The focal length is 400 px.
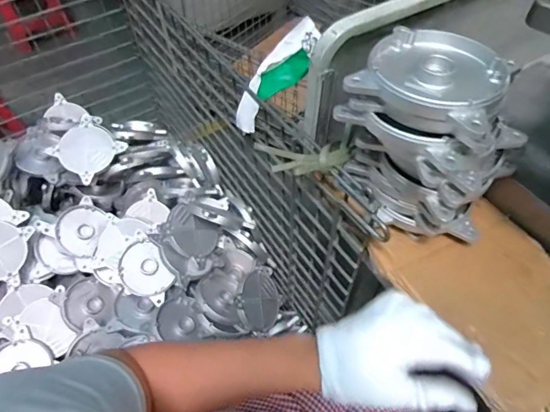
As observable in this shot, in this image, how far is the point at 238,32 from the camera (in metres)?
1.920

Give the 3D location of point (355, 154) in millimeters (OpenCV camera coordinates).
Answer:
(109, -70, 551)

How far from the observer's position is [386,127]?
442 mm

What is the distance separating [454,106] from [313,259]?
16.50 inches

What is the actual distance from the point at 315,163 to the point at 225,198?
586 mm

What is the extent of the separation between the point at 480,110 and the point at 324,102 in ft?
0.655

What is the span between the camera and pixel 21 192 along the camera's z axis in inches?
39.74

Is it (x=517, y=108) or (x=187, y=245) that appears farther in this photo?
(x=187, y=245)

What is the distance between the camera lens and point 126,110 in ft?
4.311

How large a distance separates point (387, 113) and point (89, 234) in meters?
0.850

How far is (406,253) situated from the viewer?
55.0cm

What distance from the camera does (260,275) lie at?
3.185 feet

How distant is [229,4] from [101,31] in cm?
84.5

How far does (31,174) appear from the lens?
0.983 m

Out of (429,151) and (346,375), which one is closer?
(346,375)

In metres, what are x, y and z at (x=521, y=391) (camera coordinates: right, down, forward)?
(0.264, 0.200, 0.444)

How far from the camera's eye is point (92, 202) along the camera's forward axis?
3.410 ft

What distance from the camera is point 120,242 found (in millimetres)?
974

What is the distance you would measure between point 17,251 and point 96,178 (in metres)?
0.249

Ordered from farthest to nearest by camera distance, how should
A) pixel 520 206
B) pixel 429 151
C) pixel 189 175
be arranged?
pixel 189 175, pixel 520 206, pixel 429 151

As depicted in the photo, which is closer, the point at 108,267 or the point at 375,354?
the point at 375,354

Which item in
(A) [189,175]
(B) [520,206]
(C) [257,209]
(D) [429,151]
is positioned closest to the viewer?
(D) [429,151]

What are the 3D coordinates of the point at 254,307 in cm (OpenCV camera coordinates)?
(-4.9, 23.6, 92.5)
